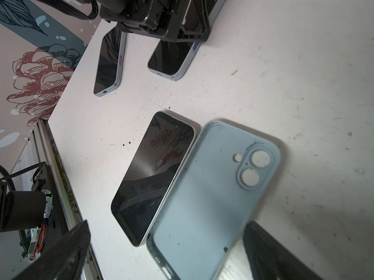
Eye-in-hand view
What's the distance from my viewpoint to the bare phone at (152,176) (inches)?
I'd say 7.7 in.
